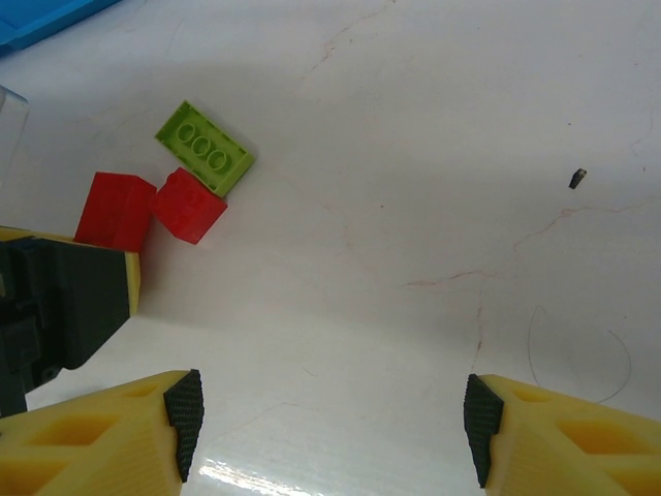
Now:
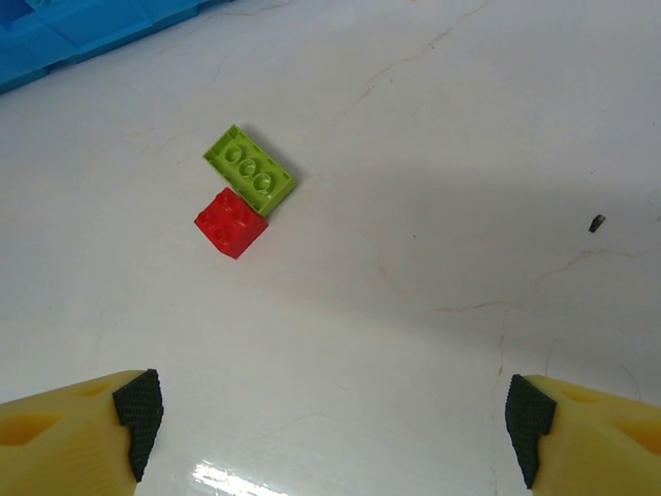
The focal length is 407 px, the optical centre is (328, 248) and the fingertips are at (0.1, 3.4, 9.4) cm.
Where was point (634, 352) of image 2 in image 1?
[623, 317]
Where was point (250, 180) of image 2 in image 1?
[205, 158]
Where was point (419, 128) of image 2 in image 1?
[384, 90]
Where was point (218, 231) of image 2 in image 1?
[173, 216]
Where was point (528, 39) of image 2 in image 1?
out of view
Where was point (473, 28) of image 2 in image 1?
out of view
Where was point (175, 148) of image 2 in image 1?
[126, 130]
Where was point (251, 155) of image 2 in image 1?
[205, 132]
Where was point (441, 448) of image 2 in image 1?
[417, 435]
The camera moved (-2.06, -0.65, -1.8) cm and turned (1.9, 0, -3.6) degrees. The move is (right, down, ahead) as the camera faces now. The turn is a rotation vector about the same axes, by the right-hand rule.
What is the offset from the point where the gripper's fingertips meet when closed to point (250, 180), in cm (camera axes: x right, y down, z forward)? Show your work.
In image 1: (205, 158)
Lens distortion: small
Without the rotation = (205, 158) rotated by (-1.9, 0, 3.6) degrees = (211, 165)
Shift in x = 211 - 250 = -39 px
Pixels from centre = 211 - 328 = -117 px
Depth = (focal length * move right - pixels from centre * move ahead) / shift = (407 * (-2.06) - (-117) * (-1.8)) / (-39) = (-838.42 - 210.6) / (-39) = -1049.02 / (-39) = 26.9 cm
Right of the camera = (x - centre x) * depth / focal length = (250 - 328) * 26.9 / 407 = -5.2 cm
Down from the camera = (y - centre y) * depth / focal length = (180 - 248) * 26.9 / 407 = -4.5 cm
From the fingertips = (right, down, depth) - fingertips = (-5.2, -4.5, 26.9) - (0.1, 3.4, 9.4) = (-5.3, -7.9, 17.5) cm
Would the fingertips close on that exact spot? no
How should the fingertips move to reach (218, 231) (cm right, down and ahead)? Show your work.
In image 1: (173, 216)
Lens distortion: small
Without the rotation = (173, 216) rotated by (-1.9, 0, 3.6) degrees = (175, 220)
Shift in x = 175 - 218 = -43 px
Pixels from centre = 175 - 328 = -153 px
Depth = (focal length * move right - pixels from centre * move ahead) / shift = (407 * (-2.06) - (-153) * (-1.8)) / (-43) = (-838.42 - 275.4) / (-43) = -1113.82 / (-43) = 25.9 cm
Right of the camera = (x - centre x) * depth / focal length = (218 - 328) * 25.9 / 407 = -7.0 cm
Down from the camera = (y - centre y) * depth / focal length = (231 - 248) * 25.9 / 407 = -1.1 cm
From the fingertips = (right, down, depth) - fingertips = (-7.0, -1.1, 25.9) - (0.1, 3.4, 9.4) = (-7.1, -4.5, 16.5) cm
Would the fingertips close on that exact spot? no
